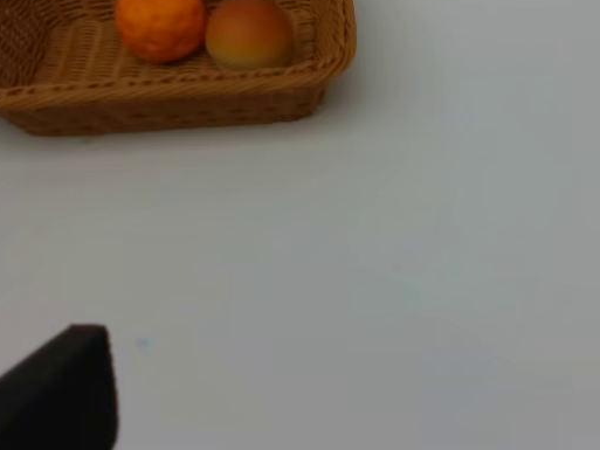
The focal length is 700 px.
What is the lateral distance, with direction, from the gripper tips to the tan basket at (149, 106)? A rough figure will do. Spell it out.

one hundred forty-six millimetres to the left

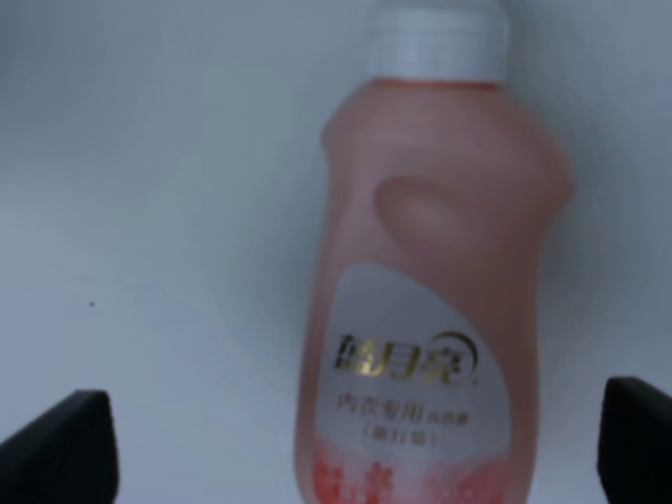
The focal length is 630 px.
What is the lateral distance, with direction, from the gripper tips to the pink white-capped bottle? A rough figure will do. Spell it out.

fifteen millimetres to the right

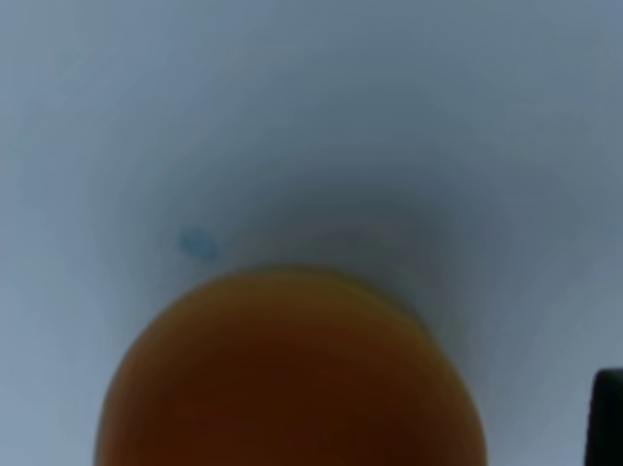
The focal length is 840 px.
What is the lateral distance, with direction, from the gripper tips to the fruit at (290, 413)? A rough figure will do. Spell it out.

four millimetres to the right

